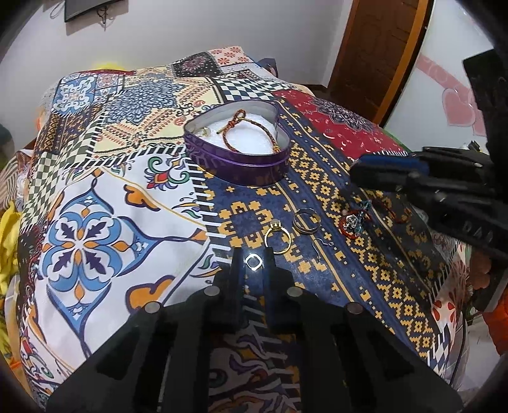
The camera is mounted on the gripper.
depth reading for the patchwork bedspread at x=124, y=225 (meters) ... 0.11
the purple heart-shaped jewelry box at x=231, y=166 - width (meters) ... 0.09
camera range to the purple heart-shaped jewelry box at x=231, y=166 (meters) ... 0.15
